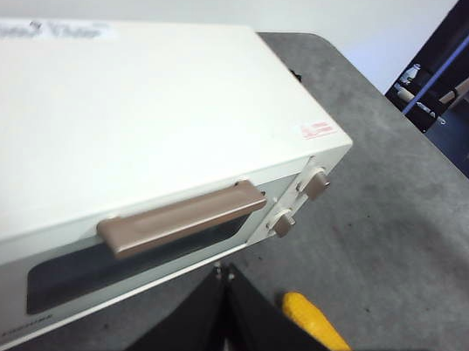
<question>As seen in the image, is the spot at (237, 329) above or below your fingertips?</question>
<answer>below</answer>
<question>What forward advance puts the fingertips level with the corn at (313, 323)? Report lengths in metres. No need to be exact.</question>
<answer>approximately 0.28 m</answer>
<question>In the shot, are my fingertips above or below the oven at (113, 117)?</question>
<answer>below</answer>
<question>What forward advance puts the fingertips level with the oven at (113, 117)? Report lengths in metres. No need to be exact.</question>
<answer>approximately 0.21 m</answer>
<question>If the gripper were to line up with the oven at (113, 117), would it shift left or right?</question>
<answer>left</answer>
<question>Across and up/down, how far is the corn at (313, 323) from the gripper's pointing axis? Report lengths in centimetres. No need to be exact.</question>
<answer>10 cm to the right, then 23 cm down</answer>
